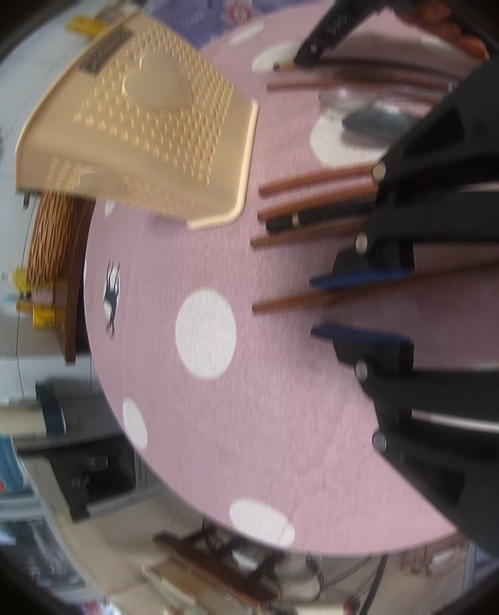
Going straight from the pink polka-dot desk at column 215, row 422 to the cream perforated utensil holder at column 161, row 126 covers 0.213 m.
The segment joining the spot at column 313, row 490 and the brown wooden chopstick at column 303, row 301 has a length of 0.133 m.
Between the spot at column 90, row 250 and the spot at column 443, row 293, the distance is 0.531 m.
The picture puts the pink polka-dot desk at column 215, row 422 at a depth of 0.176 m.
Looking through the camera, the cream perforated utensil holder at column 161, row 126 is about 0.096 m away.
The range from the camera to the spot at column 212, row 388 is 0.178 m.
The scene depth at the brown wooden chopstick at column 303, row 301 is 0.137 m.
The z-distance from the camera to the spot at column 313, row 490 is 0.125 m.
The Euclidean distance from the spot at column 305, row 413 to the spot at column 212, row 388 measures 0.079 m.
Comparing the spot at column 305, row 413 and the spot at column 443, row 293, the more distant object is the spot at column 305, row 413.
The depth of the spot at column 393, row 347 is 0.064 m.
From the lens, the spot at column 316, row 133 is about 0.134 m away.
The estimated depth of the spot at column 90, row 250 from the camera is 0.381 m.
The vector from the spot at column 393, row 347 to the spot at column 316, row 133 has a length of 0.155 m.
